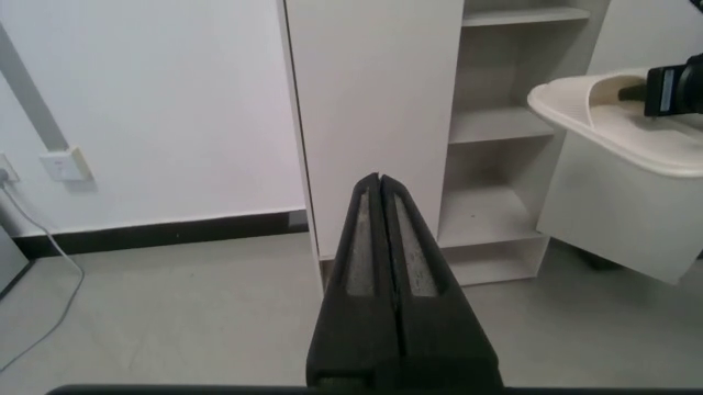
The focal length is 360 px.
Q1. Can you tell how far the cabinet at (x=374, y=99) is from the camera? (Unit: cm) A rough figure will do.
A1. Around 46 cm.

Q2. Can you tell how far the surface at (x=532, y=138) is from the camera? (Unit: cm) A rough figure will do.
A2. Around 62 cm.

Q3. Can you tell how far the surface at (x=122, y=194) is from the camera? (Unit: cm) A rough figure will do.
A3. Around 74 cm.

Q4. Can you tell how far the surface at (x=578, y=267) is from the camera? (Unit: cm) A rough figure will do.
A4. Around 73 cm.

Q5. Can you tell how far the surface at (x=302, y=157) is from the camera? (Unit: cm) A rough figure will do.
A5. Around 49 cm.

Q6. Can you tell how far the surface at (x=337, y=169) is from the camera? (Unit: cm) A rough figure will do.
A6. Around 51 cm.

